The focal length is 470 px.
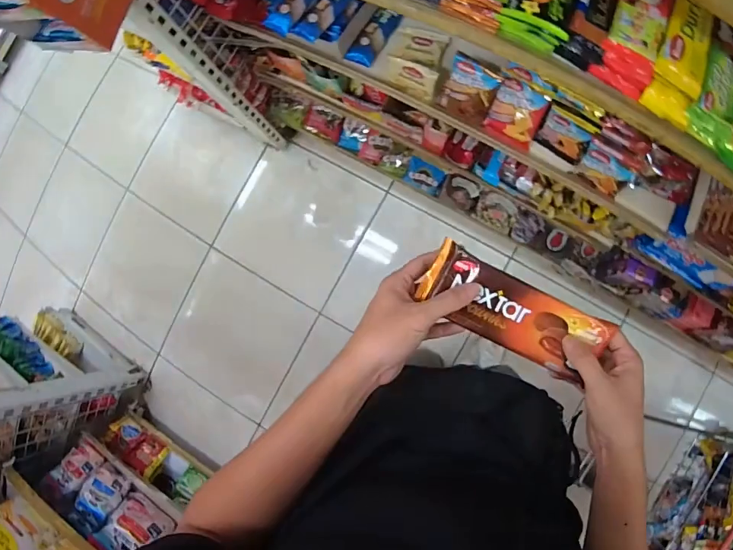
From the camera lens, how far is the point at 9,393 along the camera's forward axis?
2.634ft

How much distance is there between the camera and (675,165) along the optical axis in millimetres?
600

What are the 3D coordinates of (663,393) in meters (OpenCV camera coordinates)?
(0.876, 0.374, 1.171)

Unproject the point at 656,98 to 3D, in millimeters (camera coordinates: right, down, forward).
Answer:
(280, -166, 368)

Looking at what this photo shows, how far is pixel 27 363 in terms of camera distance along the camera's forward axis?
1.012 m

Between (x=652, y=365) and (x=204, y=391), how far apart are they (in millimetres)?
1342

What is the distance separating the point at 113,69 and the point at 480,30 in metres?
1.532

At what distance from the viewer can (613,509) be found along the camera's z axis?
13.00 inches

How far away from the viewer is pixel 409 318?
0.378 metres

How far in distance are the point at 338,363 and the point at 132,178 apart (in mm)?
1320

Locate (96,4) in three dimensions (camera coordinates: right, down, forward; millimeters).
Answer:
(-334, -317, 431)

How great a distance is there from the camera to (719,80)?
1.119 feet

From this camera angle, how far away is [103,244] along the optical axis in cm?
139.0

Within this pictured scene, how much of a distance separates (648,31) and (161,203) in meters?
1.387

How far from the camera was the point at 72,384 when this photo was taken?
1034 millimetres

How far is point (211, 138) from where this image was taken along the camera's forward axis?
1.392m
